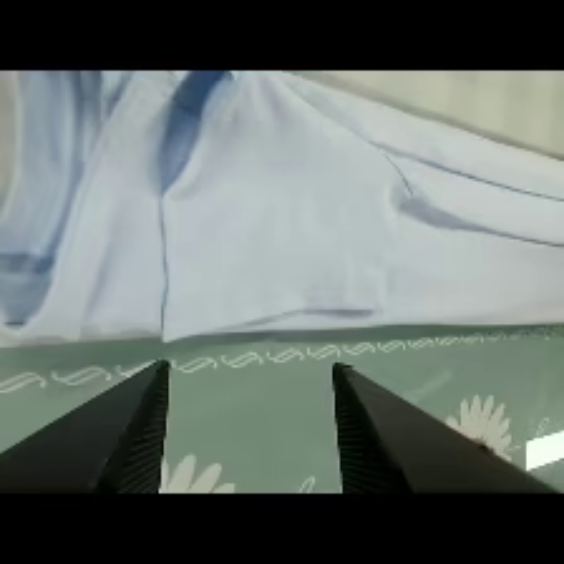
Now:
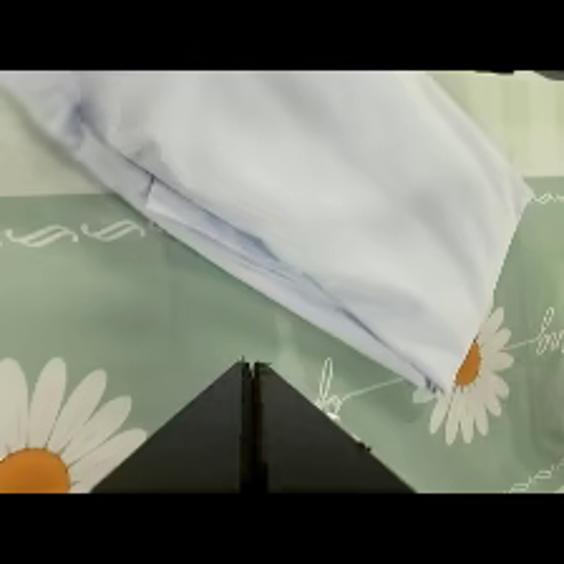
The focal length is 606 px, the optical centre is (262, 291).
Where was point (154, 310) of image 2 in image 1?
[263, 423]
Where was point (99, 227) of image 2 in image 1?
[236, 359]
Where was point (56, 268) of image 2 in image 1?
[203, 390]
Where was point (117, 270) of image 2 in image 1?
[243, 392]
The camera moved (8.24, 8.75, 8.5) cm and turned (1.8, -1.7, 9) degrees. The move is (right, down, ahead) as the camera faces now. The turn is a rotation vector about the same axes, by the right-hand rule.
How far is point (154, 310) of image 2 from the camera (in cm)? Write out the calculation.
In image 1: (263, 423)
Lens distortion: small
Without the rotation = (263, 423) rotated by (-1.8, 1.7, -9) degrees = (303, 440)
Shift in x = 303 − 154 = 149 px
Pixels from centre = 303 − 262 = 41 px
Depth = (focal length × move right − pixels from centre × move ahead) ÷ shift = (606 × 8.24 − 41 × 8.5) ÷ 149 = (4993.44 − 348.5) ÷ 149 = 4644.94 ÷ 149 = 31.2 cm
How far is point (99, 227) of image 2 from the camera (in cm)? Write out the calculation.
In image 1: (236, 359)
Lens distortion: small
Without the rotation = (236, 359) rotated by (-1.8, 1.7, -9) degrees = (266, 380)
Shift in x = 266 − 99 = 167 px
Pixels from centre = 266 − 262 = 4 px
Depth = (focal length × move right − pixels from centre × move ahead) ÷ shift = (606 × 8.24 − 4 × 8.5) ÷ 167 = (4993.44 − 34) ÷ 167 = 4959.44 ÷ 167 = 29.7 cm
